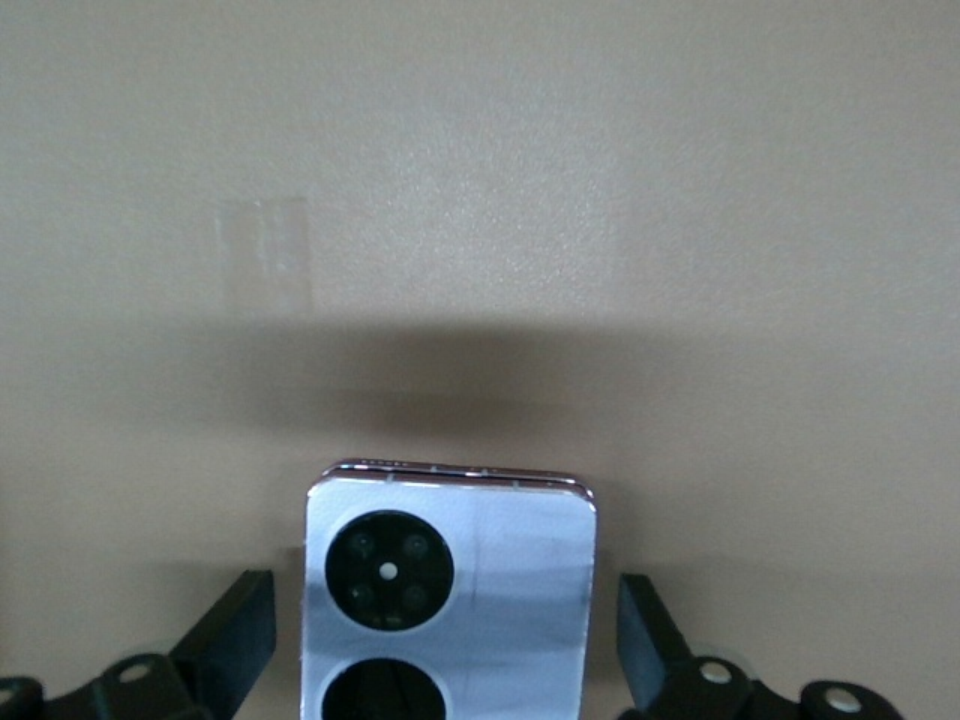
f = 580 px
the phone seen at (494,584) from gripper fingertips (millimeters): 27
